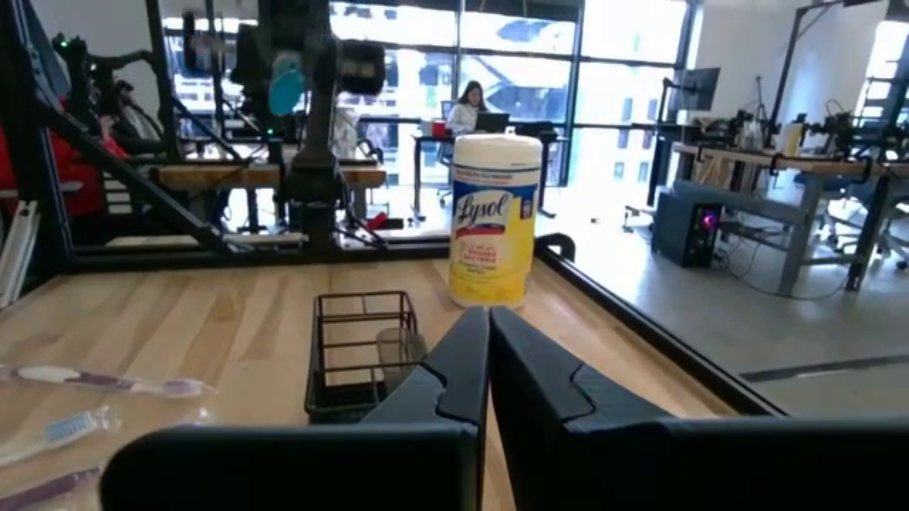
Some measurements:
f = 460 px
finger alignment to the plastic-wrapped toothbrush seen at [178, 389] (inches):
9.8 to the left, 7.8 down
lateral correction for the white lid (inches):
1.7 to the right
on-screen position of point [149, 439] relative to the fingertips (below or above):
below
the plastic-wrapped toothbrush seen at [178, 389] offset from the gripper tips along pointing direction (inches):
9.2
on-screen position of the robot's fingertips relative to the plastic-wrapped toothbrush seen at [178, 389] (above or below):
above
